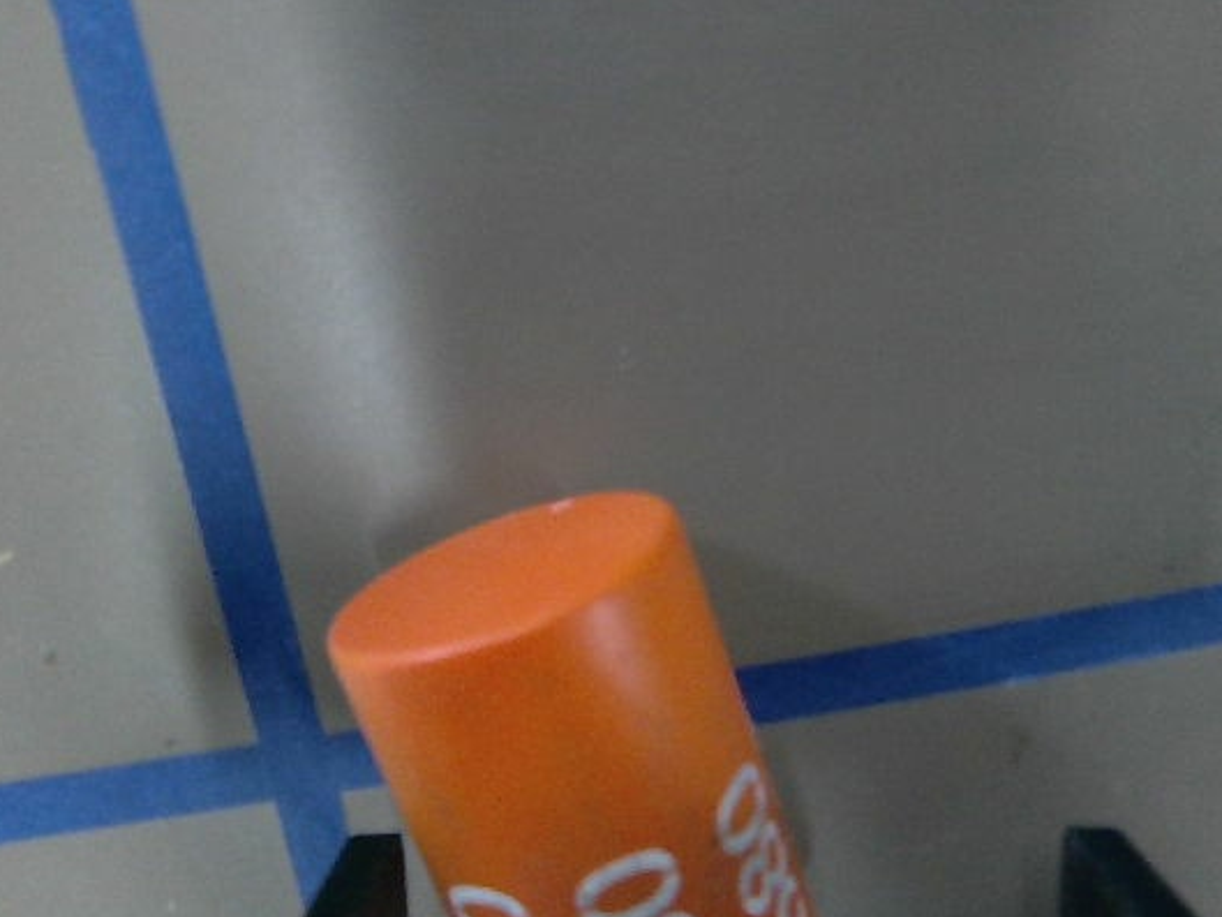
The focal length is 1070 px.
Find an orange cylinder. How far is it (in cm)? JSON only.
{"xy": [539, 680], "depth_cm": 11.4}
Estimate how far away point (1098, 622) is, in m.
0.164
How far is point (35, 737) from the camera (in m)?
0.160
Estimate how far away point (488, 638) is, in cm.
11.4
